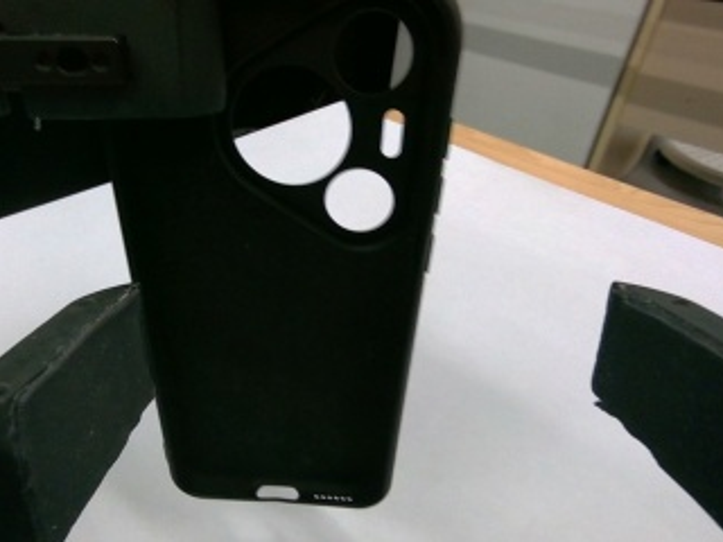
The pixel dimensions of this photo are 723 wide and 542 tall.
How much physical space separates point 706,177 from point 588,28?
767mm

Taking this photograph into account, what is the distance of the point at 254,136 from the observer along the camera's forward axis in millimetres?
495

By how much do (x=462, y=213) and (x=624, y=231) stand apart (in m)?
0.127

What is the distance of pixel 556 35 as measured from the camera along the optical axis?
1358 millimetres

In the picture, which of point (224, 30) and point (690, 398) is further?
point (224, 30)

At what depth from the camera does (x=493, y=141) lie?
0.567 m

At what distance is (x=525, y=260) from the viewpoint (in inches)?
14.24

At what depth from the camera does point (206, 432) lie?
0.158 meters

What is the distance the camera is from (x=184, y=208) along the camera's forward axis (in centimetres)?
12.4

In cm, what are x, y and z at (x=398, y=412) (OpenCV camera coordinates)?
(1.1, 4.4, 15.5)

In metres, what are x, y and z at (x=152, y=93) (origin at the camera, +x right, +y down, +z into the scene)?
(-0.043, -0.037, 0.098)

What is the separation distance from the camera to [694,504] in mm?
227

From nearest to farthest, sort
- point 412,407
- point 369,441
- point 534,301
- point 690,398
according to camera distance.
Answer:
point 690,398
point 369,441
point 412,407
point 534,301

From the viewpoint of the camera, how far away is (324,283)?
0.134m

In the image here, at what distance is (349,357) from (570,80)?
58.05 inches

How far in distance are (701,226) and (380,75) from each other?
4.365 ft

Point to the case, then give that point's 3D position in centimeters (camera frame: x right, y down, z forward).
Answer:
[292, 294], at (-1.9, 0.7, 13.5)

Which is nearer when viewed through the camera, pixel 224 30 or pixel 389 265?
pixel 224 30
